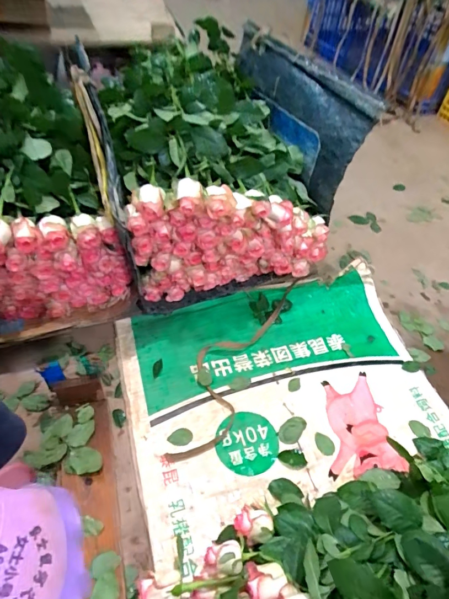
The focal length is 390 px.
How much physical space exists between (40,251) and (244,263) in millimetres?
352

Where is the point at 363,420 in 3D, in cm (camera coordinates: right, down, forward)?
(25.9, 22.6, 73.7)

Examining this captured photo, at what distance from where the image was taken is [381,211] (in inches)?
46.37

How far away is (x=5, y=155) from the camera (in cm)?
64.6

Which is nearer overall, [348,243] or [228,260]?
[228,260]

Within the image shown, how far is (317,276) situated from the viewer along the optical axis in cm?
87.7

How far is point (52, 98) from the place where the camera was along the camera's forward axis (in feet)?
2.57

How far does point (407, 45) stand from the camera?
1.43 m

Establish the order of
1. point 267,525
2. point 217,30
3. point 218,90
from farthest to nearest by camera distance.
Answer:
point 217,30, point 218,90, point 267,525

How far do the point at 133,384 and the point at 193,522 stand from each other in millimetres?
260

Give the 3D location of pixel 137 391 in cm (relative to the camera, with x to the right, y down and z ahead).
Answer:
(-16.2, 17.1, 73.3)

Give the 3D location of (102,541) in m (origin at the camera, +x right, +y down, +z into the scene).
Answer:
(-0.171, 0.342, 0.557)

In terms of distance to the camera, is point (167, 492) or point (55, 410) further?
point (55, 410)

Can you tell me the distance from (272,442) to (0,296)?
524 millimetres

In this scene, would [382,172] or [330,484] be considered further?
[382,172]

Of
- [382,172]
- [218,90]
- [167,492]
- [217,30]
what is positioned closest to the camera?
[167,492]

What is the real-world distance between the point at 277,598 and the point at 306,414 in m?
0.31

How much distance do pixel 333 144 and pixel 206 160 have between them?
0.25 m

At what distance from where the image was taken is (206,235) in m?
0.66

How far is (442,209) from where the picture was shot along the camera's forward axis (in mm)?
1212

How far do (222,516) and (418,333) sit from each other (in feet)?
1.90

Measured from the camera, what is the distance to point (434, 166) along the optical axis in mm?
1363

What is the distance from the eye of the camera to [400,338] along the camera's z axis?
34.51 inches
